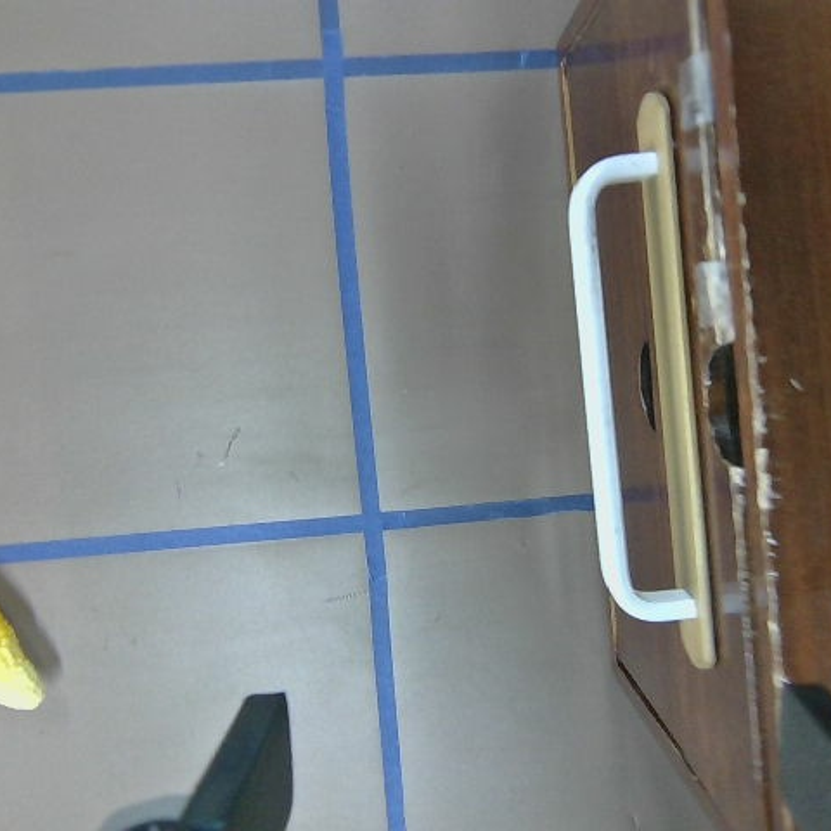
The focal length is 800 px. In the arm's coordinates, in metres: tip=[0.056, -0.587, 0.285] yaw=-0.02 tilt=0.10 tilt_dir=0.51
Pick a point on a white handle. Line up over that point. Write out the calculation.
White handle: pixel (601, 383)
Where the gripper would land: (447, 493)
Error right in the image ≈ 0.048 m
Error up in the image ≈ 0.062 m
Image right, in the arm's axes = (cos(yaw), sin(yaw)) = (cos(-0.02), sin(-0.02)) = (1.000, -0.020)
Image up, in the arm's axes = (-sin(yaw), cos(yaw)) = (0.020, 1.000)
Move = error right × image right + error up × image up = 0.048 × (1.000, -0.020) + 0.062 × (0.020, 1.000) = (0.049, 0.061) m
New position = tip + move = (0.056, -0.587) + (0.049, 0.061) = (0.105, -0.526) m
Length of the move = √(0.049² + 0.061²) = 0.078 m
Lined up already (within 0.02 m)? 0.078 ≥ 0.02, so no
